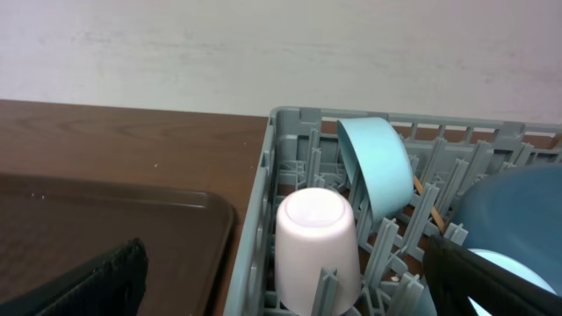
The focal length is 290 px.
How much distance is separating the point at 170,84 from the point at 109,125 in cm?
14.5

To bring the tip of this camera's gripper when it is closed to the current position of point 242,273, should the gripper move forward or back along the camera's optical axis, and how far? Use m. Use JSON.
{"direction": "forward", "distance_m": 0.072}

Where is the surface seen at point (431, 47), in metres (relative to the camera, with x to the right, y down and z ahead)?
(0.287, -0.204, 0.530)

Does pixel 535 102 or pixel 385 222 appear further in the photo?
pixel 535 102

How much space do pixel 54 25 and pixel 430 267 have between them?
741 millimetres

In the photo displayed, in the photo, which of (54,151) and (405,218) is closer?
(405,218)

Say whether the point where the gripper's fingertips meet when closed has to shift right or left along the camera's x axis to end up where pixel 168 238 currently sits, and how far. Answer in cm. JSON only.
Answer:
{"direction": "left", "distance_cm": 12.3}

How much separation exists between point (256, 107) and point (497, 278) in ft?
1.87

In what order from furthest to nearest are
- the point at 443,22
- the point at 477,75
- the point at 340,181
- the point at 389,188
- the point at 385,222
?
the point at 477,75 > the point at 443,22 > the point at 340,181 > the point at 389,188 > the point at 385,222

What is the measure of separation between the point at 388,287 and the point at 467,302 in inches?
7.85

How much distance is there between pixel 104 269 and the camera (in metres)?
0.07

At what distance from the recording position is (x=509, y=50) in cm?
52.2

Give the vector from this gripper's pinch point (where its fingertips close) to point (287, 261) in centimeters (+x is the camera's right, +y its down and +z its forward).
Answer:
(0.7, 4.1, 11.3)

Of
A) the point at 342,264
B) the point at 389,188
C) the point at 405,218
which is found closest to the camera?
the point at 342,264

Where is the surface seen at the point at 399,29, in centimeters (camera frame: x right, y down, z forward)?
(22.3, -23.4, 51.9)

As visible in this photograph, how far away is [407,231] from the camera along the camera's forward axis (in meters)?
0.30

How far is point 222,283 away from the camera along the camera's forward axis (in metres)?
0.28

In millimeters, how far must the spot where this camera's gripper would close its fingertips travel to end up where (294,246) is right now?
109

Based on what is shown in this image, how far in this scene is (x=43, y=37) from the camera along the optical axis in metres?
0.57

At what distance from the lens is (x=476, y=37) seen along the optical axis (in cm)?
51.6

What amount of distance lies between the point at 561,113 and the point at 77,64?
1000mm

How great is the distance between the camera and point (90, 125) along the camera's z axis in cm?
54.7

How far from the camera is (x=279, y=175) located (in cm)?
40.7

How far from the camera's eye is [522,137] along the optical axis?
39.8 centimetres

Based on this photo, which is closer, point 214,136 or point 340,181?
point 340,181

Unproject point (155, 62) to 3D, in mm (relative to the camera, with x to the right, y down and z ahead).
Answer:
(-251, -192, 581)

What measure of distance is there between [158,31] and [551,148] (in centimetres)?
68.7
